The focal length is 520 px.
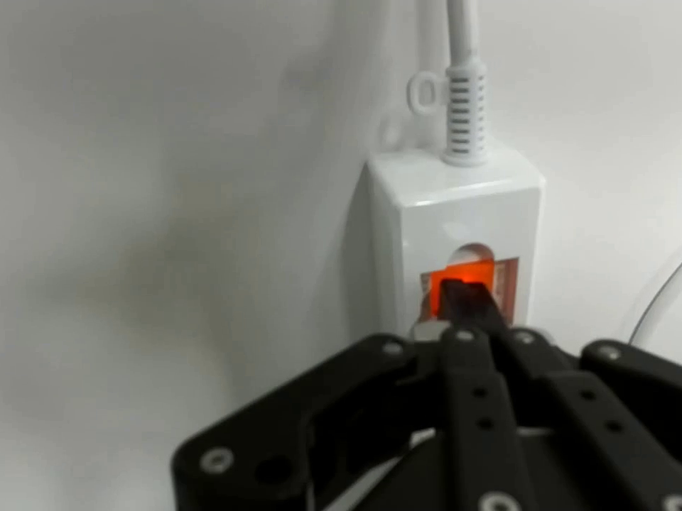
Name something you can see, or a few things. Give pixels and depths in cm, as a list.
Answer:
- glowing orange switch [473,271]: 16.6 cm

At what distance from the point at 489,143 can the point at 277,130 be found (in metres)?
0.072

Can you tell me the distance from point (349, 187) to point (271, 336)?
0.232 feet

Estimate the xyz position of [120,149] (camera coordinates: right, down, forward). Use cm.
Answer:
(-6.9, -3.3, 16.8)

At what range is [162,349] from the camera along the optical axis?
20.9 cm

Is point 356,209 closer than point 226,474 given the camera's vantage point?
No

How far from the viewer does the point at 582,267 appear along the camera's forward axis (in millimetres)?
218

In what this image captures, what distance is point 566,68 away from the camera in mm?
174

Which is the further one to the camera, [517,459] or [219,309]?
[219,309]

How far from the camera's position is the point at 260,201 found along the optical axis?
183 millimetres

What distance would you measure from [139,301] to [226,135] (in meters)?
0.072

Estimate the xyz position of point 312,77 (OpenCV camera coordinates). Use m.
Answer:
(-0.009, -0.056, 0.165)

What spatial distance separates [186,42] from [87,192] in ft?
0.192

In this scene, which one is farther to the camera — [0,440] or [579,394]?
[0,440]

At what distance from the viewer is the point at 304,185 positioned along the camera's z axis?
0.599 feet

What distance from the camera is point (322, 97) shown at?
16.8 centimetres

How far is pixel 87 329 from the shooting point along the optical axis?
19.9 centimetres

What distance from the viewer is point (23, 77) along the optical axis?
0.154 m
